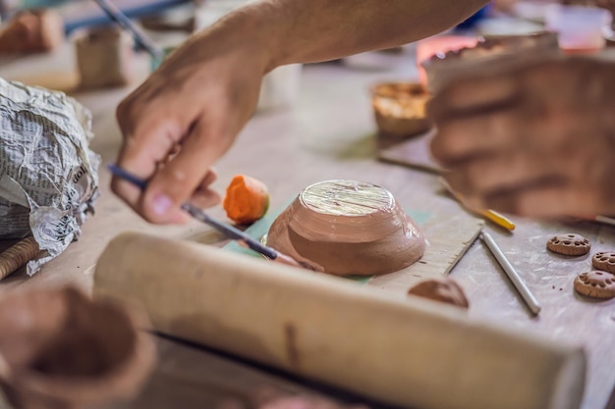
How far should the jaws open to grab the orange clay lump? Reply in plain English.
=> I'd estimate 3.8 cm.
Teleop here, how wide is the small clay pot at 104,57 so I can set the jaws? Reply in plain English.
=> Maybe 7.3 cm.
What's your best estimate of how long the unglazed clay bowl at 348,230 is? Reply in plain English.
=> It's 12.2 cm long.
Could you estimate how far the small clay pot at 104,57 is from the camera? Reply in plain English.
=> Approximately 140.2 cm.
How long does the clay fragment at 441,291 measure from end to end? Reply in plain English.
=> Roughly 3.9 cm.
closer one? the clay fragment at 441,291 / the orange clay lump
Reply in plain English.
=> Looks like the clay fragment.
